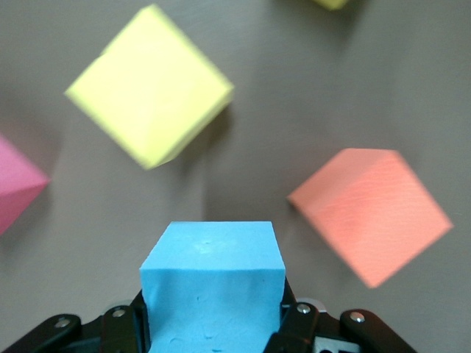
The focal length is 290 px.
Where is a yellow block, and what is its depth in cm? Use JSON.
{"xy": [152, 90], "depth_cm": 15.3}
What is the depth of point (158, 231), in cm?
22.4
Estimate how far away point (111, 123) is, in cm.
15.5
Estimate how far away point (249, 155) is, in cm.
21.7
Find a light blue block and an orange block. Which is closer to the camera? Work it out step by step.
Light blue block: pixel (213, 275), depth ≈ 11.7 cm
Orange block: pixel (370, 206), depth ≈ 16.9 cm
Depths: 11.7 < 16.9
Answer: light blue block
